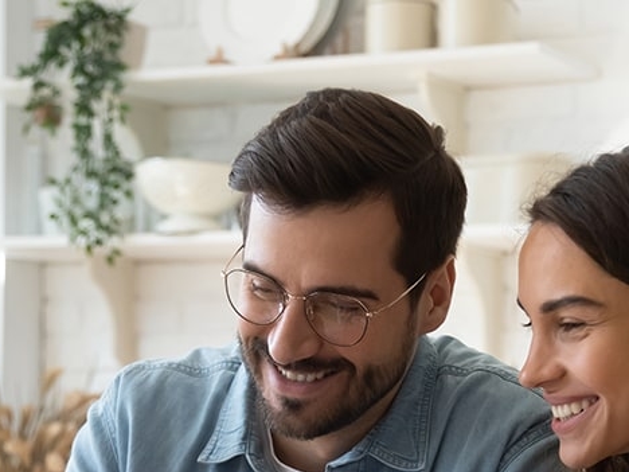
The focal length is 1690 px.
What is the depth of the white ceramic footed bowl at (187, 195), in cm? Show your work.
Opposite edges: (136, 193), (238, 193)
True span ≈ 18.9 cm
Span in the image = 238 − 136 = 102 px
Distance = focal length × true span / span in the image = 1690 × 18.9 / 102 = 313.1 cm
